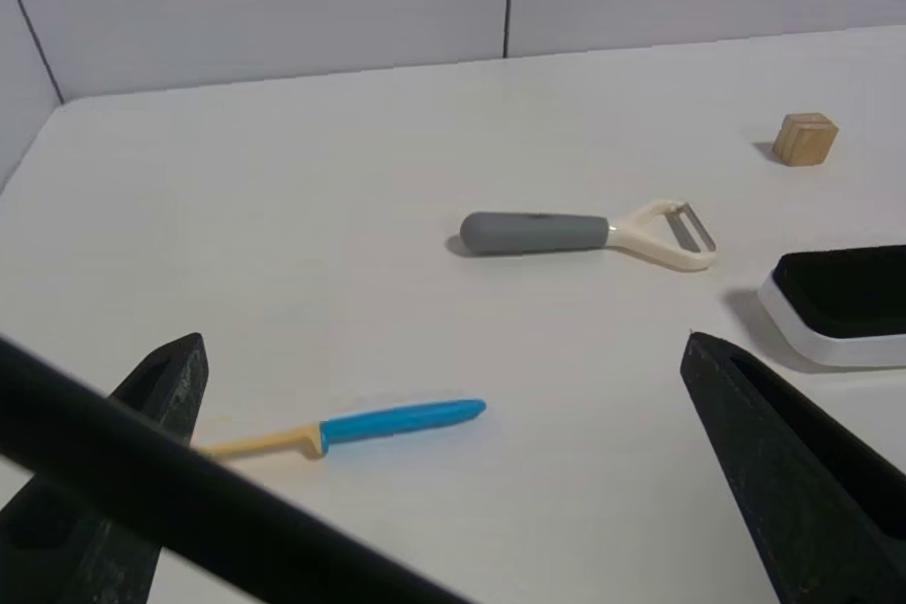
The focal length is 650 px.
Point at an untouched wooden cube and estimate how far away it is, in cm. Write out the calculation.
Pixel: (809, 133)
Endpoints: (794, 166), (815, 113)
Size in the image = sqrt((815 - 794)^2 + (166 - 113)^2) = 57 px
Physical size ≈ 3.5 cm
Depth = focal length * physical size / size in the image = 650 * 3.5 / 57 = 39.9 cm
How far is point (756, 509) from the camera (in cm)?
9.9
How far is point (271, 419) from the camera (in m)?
0.312
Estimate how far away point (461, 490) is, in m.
0.278
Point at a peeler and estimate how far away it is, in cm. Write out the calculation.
Pixel: (499, 234)
Endpoints: (465, 219), (711, 238)
Size in the image = sqrt((711 - 465)^2 + (238 - 219)^2) = 247 px
Physical size ≈ 14.3 cm
Depth = focal length * physical size / size in the image = 650 * 14.3 / 247 = 37.6 cm
